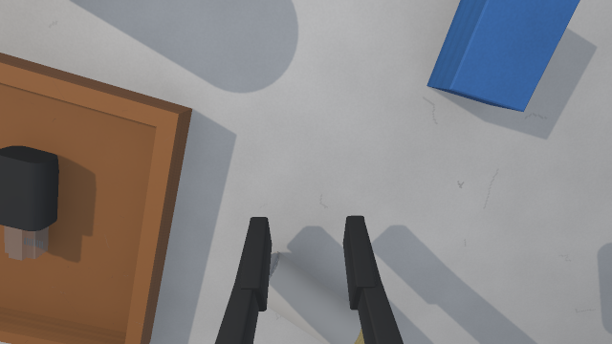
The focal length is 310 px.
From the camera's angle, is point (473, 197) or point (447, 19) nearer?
point (447, 19)

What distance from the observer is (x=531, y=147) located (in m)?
0.12

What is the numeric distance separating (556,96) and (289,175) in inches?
4.29

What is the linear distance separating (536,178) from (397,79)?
2.96 inches

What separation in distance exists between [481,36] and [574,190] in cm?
8.9

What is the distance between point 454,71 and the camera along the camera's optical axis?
0.321 ft

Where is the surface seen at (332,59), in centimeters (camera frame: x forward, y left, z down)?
(11.3, -1.0, -4.2)

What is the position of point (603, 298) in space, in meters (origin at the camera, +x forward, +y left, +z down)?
(0.152, -0.148, 0.063)

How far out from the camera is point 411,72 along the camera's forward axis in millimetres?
115

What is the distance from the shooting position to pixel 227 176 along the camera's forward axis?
127 mm

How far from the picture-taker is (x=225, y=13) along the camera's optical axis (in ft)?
0.35

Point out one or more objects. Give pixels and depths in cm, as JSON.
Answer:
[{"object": "plug", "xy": [28, 199], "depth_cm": 11.2}, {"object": "tray", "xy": [91, 206], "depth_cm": 12.7}, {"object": "block", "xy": [500, 49], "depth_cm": 9.4}]

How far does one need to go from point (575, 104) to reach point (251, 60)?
0.415 ft

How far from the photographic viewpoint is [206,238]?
137 millimetres

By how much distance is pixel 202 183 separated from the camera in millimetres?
128

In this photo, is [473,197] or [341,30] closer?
[341,30]

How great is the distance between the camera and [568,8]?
0.297ft
